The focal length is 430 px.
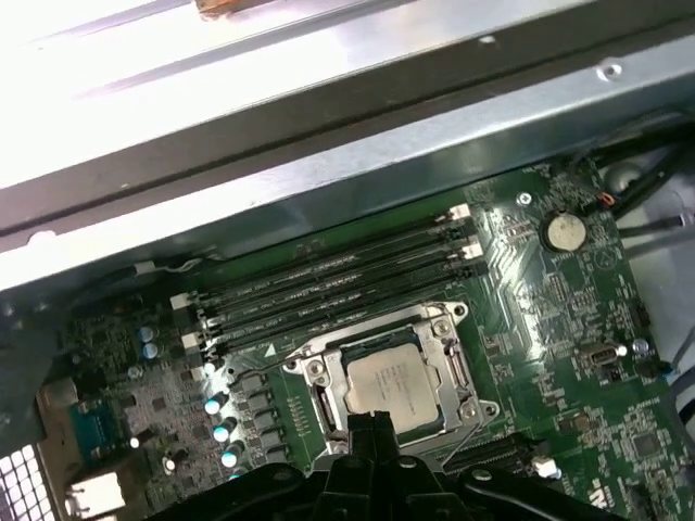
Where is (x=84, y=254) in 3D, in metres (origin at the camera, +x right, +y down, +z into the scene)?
(-0.051, -0.002, 0.083)

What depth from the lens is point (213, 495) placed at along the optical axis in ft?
0.325

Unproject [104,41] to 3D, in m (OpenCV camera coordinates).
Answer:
(-0.145, -0.135, 0.257)

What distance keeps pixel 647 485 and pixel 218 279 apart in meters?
0.255

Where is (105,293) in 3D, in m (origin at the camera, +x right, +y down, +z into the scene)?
(-0.115, 0.014, 0.206)

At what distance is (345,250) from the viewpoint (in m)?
0.230

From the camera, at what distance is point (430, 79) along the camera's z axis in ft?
0.266

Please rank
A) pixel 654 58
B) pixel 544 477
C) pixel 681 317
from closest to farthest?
pixel 654 58, pixel 544 477, pixel 681 317

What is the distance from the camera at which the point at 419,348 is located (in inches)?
8.83

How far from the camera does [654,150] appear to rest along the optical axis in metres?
0.246

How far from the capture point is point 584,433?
229mm

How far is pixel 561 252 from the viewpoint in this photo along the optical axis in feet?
0.752

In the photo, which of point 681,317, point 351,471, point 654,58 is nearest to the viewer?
point 654,58

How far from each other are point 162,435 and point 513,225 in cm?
22.0

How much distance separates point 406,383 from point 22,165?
25.7 centimetres

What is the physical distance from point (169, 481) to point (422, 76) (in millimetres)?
239

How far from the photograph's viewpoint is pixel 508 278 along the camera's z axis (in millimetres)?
231

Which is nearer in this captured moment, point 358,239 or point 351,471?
point 351,471

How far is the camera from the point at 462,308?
231 mm

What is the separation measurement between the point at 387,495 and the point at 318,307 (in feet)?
0.417

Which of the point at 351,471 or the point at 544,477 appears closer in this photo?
the point at 351,471

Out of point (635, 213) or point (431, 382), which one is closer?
point (431, 382)

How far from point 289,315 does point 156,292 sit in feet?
0.240
